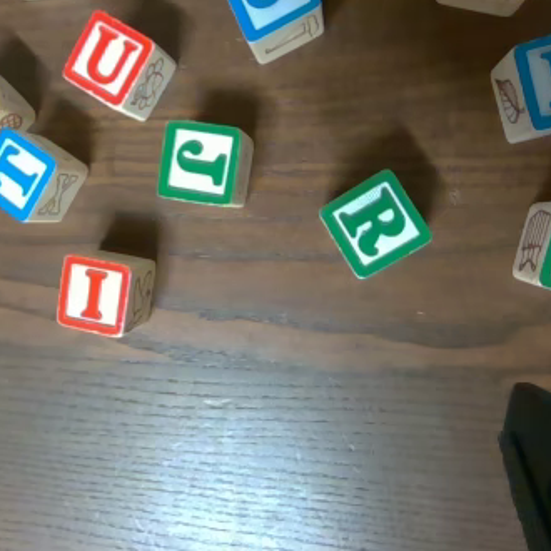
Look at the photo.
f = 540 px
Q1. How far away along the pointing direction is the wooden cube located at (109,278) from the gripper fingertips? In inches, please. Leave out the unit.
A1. 4.8

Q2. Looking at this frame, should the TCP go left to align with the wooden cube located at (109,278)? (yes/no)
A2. Yes

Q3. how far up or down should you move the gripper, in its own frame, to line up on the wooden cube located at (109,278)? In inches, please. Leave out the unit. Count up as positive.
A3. -1.2

